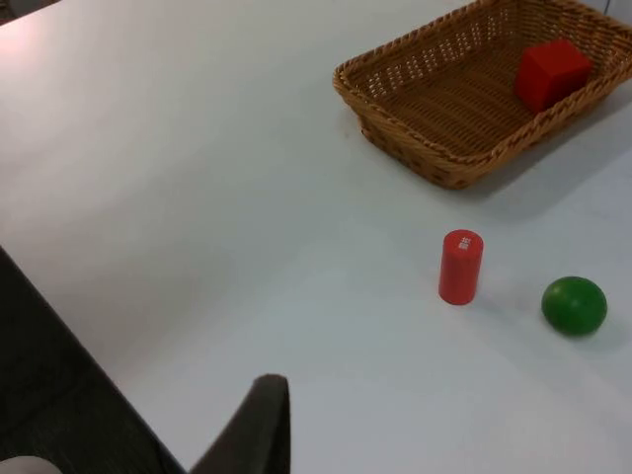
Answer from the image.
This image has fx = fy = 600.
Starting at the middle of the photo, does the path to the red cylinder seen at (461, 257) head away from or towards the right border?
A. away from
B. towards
B
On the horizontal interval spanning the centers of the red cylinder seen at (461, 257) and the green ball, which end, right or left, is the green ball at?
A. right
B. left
A
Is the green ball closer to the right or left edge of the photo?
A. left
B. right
B
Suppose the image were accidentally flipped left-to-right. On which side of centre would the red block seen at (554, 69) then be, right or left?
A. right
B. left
B
